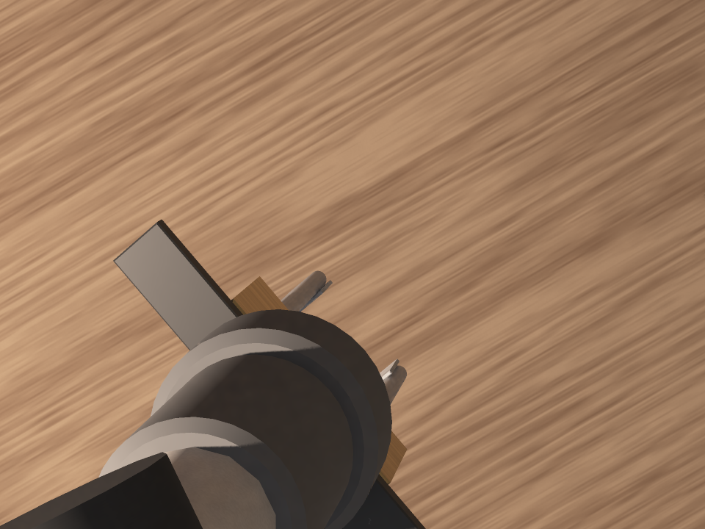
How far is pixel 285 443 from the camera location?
45.3cm

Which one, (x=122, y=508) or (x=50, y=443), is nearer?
(x=122, y=508)

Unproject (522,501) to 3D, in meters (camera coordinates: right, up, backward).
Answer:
(0.081, -0.112, -0.893)

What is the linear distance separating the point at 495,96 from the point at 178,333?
369 mm

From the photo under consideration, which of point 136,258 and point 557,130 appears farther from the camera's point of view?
point 557,130

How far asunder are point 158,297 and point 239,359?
0.05 metres

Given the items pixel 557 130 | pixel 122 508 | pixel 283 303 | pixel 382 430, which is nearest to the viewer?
pixel 122 508

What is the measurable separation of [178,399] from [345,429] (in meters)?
0.06

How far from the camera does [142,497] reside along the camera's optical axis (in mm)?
362

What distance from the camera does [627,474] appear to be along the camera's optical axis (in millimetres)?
892

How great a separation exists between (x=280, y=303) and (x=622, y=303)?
336mm

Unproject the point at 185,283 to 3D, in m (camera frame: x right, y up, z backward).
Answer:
(-0.049, -0.006, -0.549)

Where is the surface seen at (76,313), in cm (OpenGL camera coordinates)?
(-13.1, -2.3, -89.4)

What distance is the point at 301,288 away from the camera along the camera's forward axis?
2.056 ft

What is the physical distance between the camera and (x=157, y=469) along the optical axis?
0.37 meters

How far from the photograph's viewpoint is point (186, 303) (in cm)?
55.0

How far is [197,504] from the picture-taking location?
407 millimetres

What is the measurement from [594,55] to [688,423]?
0.18 meters

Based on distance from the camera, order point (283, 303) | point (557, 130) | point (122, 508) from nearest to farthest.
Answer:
point (122, 508)
point (283, 303)
point (557, 130)

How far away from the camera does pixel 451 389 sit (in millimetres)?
892

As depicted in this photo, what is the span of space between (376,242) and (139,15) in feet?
0.51

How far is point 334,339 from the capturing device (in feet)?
1.73

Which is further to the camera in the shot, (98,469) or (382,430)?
(98,469)
